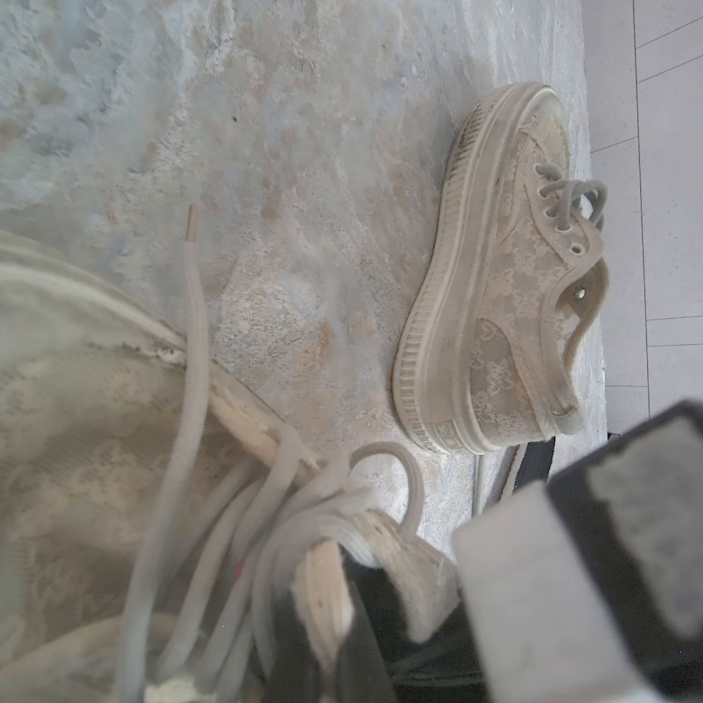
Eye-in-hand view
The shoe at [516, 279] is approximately 0.102 m in width.
